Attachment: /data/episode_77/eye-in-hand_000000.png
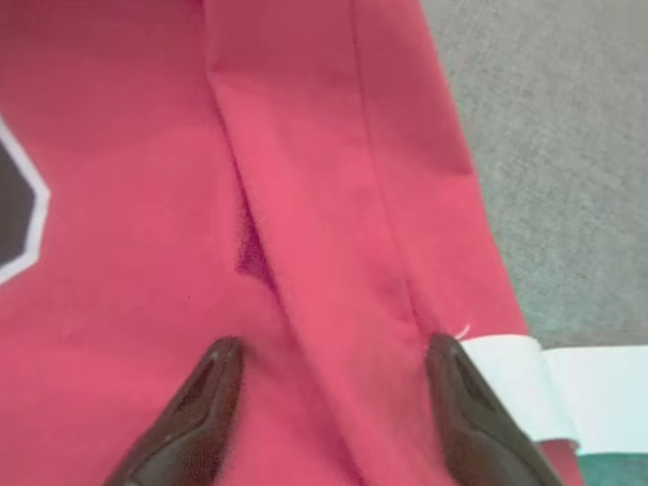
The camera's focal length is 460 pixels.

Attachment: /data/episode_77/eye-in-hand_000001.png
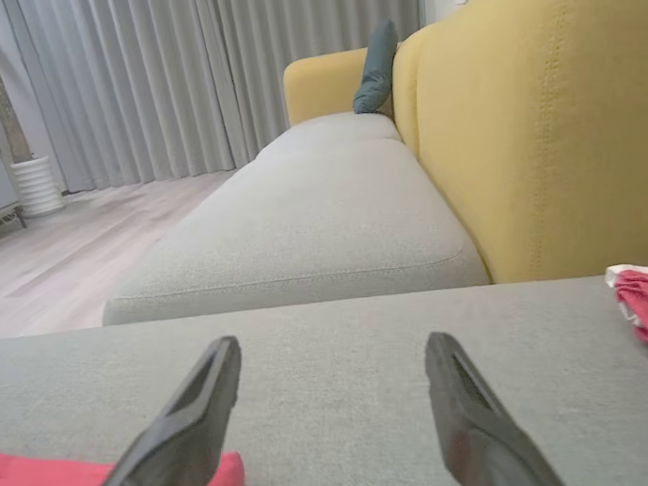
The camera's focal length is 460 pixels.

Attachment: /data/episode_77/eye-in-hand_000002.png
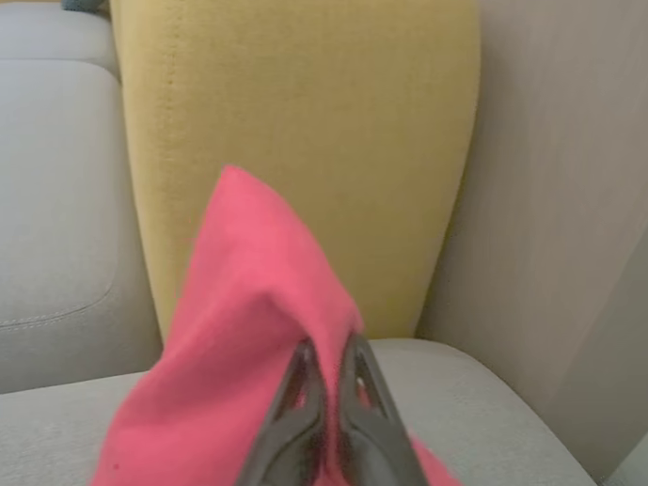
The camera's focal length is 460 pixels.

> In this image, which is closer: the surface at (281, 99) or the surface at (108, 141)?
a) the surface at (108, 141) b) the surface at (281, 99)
b) the surface at (281, 99)
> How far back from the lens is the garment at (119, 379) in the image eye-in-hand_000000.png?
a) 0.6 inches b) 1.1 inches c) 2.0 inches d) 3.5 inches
d) 3.5 inches
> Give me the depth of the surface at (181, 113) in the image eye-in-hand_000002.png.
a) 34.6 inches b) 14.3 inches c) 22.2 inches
b) 14.3 inches
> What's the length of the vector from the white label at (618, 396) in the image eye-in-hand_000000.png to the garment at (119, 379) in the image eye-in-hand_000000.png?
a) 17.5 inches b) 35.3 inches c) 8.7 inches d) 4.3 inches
d) 4.3 inches
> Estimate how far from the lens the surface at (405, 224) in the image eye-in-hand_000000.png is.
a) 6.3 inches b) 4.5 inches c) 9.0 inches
b) 4.5 inches
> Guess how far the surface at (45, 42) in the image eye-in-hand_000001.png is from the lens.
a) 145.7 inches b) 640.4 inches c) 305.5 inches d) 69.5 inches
a) 145.7 inches
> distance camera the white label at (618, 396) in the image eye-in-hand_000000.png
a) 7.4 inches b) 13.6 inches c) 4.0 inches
c) 4.0 inches
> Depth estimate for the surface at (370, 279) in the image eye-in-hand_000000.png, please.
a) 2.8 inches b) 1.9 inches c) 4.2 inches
c) 4.2 inches
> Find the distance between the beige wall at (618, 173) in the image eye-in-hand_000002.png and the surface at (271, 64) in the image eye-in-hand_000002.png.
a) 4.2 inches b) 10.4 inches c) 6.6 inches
b) 10.4 inches
